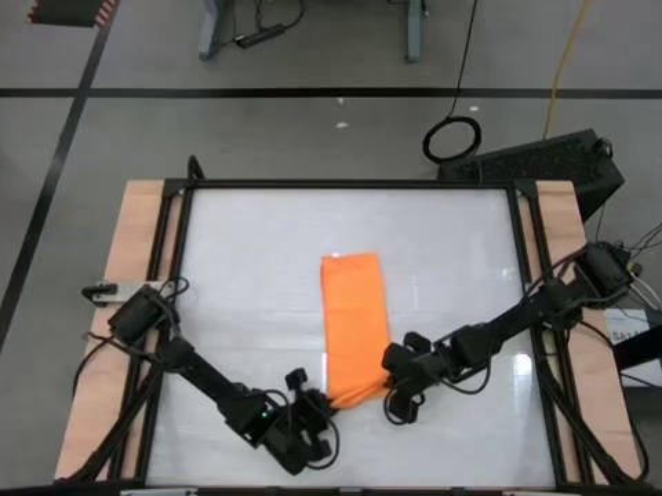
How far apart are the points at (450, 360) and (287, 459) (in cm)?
32.7
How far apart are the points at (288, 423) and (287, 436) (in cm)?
6.3
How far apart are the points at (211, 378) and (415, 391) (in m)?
0.344
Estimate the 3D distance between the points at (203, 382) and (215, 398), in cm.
4.1
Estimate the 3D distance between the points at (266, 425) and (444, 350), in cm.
34.1
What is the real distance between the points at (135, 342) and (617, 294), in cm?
73.2
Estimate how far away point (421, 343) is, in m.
0.941
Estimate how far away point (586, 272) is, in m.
0.680
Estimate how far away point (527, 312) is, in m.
0.696
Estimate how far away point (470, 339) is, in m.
0.763
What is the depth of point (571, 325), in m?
0.904
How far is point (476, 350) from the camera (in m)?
0.756
